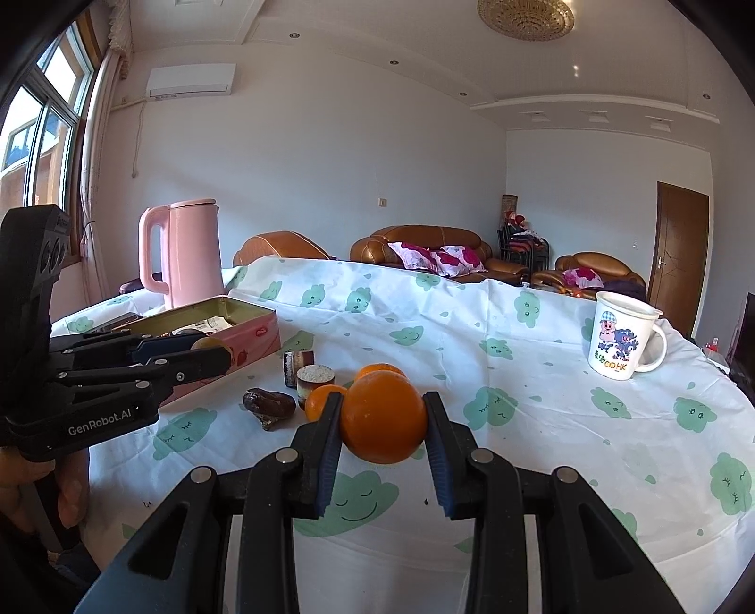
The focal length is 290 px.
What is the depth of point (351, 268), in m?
0.549
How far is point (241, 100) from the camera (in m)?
1.778
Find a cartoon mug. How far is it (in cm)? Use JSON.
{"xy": [625, 325], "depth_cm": 25.9}
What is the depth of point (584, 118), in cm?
246.0
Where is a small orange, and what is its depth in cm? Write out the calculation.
Position in the image: (383, 416)
Endpoints: (340, 417), (426, 417)
Size in the image = 426 - 340 = 86 px
Physical size ≈ 3.1 cm
Depth = focal length * physical size / size in the image = 290 * 3.1 / 86 = 10.5 cm
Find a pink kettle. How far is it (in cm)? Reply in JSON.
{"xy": [189, 248], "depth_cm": 45.3}
